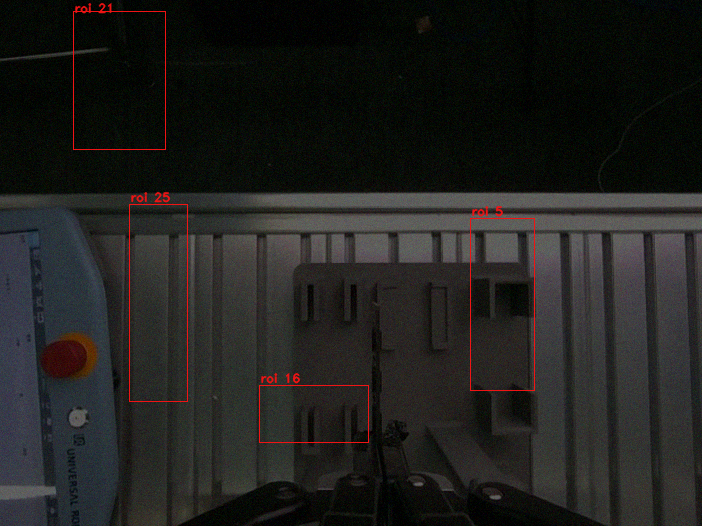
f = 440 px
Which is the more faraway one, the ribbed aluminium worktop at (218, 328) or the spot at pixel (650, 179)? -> spot at pixel (650, 179)
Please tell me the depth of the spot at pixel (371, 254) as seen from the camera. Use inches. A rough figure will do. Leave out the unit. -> 15
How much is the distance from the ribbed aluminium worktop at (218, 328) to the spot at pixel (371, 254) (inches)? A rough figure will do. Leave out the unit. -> 6
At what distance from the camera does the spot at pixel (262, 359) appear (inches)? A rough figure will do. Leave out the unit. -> 15
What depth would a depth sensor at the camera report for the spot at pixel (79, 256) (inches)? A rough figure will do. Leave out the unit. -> 14
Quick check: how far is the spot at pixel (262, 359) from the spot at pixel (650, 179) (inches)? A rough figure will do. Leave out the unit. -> 52
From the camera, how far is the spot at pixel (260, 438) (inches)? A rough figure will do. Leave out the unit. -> 15
